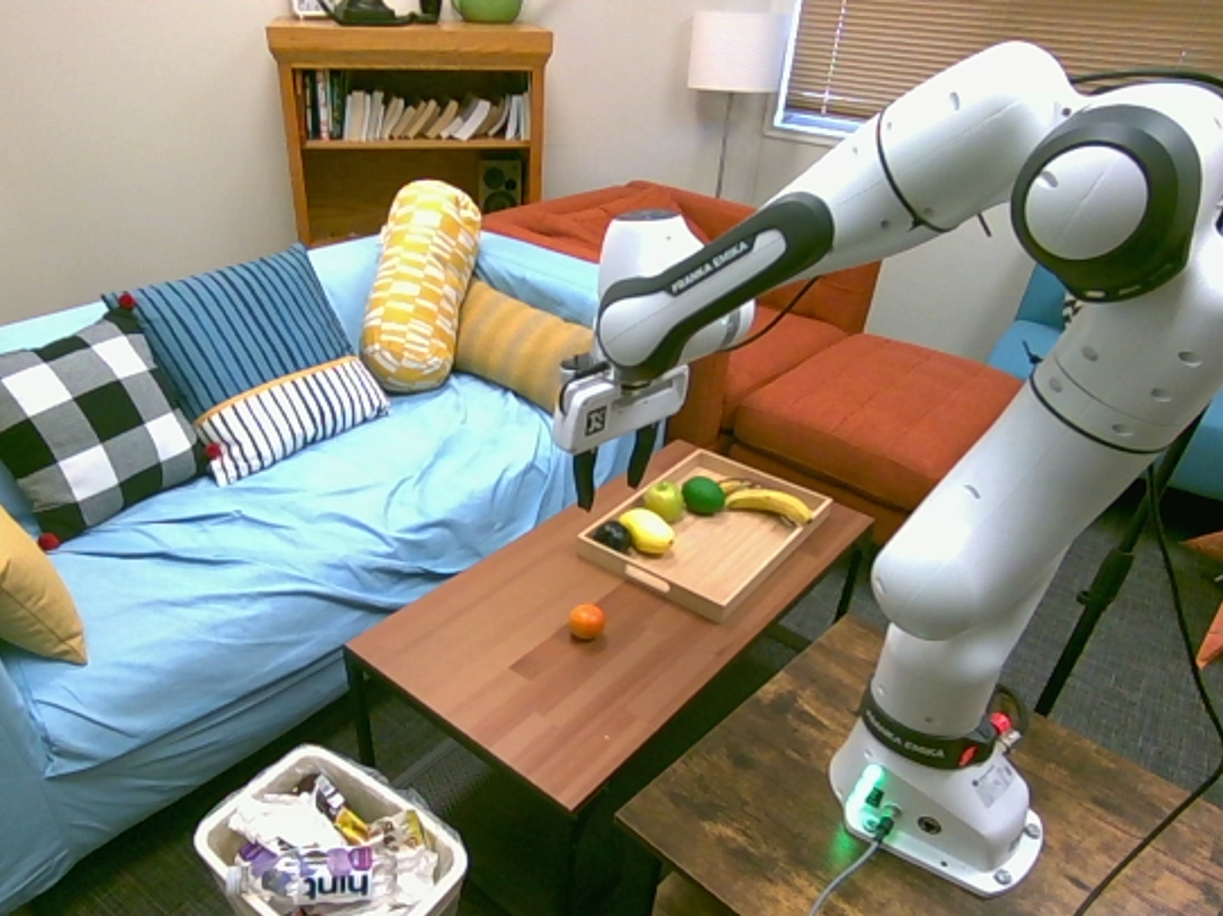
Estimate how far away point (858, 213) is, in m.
0.718
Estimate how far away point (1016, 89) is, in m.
0.627
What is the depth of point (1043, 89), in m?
0.628
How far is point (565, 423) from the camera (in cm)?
100.6
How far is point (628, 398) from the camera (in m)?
1.048
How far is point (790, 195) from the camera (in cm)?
73.5
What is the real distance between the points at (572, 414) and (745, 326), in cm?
20.6
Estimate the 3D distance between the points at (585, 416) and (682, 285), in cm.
23.0
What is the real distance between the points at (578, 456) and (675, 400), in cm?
14.9
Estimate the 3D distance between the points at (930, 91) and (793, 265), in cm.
15.3
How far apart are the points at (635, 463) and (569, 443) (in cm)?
16.2
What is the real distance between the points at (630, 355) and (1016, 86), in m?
0.364
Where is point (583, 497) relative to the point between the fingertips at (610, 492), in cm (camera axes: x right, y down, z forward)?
-3.7, 0.7, -3.3
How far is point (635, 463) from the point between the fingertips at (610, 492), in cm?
5.0
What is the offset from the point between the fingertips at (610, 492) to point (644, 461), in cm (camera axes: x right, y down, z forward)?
4.3, -4.0, -0.2
